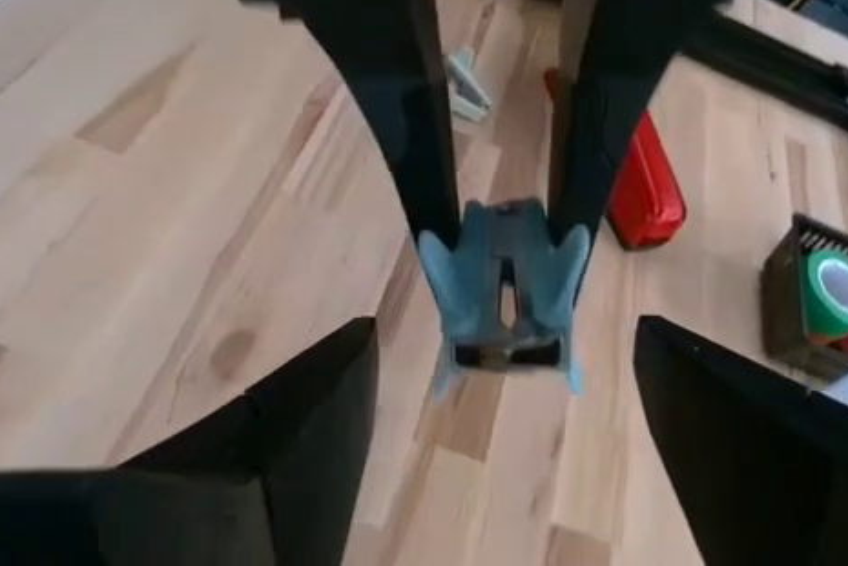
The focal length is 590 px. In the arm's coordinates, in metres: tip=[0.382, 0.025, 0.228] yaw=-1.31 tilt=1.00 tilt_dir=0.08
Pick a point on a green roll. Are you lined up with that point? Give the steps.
Green roll: pixel (839, 289)
Spot straight below the gripper: (517, 337)
Gap right in the picture ≈ 0.324 m
Gap up in the picture ≈ 0.166 m
Picture right, in the arm's axes = (cos(yaw), sin(yaw)) = (cos(-1.31), sin(-1.31)) = (0.258, -0.966)
Picture up, in the arm's axes = (-sin(yaw), cos(yaw)) = (0.966, 0.258)
Move = gap right * picture right + gap up * picture up = 0.324 * (0.258, -0.966) + 0.166 * (0.966, 0.258) = (0.244, -0.270) m
Target = tip + move = (0.382, 0.025) + (0.244, -0.270) = (0.626, -0.245) m
Distance to move = sqrt(0.244^2 + (-0.270)^2) = 0.364 m
Lined up (within 0.02 m)? 0.364 >= 0.02, so no
